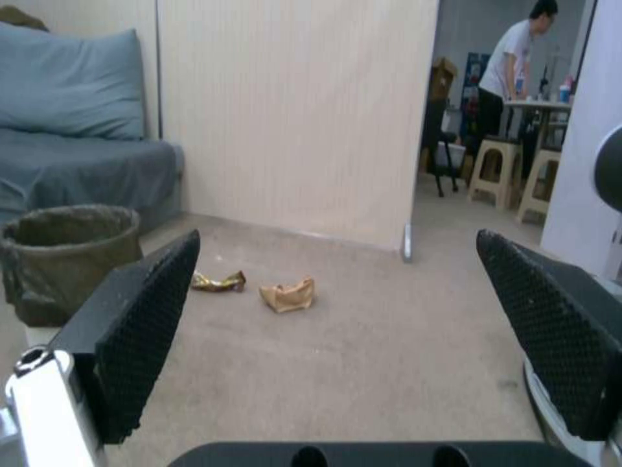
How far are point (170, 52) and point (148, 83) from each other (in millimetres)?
175

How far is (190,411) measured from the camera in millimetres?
641

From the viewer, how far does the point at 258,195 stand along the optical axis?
1687 millimetres

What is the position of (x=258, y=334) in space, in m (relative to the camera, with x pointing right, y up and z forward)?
(-0.149, -0.207, 0.897)

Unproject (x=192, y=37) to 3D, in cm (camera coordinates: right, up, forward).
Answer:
(-57.8, 73.5, 153.4)

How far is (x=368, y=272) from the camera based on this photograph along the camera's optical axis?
1.349 metres

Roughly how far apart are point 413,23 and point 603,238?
1.176m

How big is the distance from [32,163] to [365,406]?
107.6cm

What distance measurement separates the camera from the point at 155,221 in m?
1.532

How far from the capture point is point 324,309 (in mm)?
1057

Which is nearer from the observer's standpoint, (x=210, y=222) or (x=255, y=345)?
(x=255, y=345)

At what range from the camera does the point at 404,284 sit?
50.61 inches

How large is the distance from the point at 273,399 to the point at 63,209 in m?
0.599

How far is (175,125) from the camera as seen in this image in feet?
5.425

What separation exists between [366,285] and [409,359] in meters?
0.402

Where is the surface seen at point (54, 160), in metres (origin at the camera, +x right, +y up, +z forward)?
(-0.803, 0.181, 0.981)

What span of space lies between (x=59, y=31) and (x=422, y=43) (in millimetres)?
1796

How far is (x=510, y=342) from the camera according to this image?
984 mm

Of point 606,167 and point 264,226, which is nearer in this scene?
point 606,167

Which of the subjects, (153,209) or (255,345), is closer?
(255,345)

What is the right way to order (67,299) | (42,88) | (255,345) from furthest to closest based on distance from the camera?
(42,88) > (255,345) > (67,299)

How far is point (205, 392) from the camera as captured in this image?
2.264 feet

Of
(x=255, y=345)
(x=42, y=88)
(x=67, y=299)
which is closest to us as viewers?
(x=67, y=299)
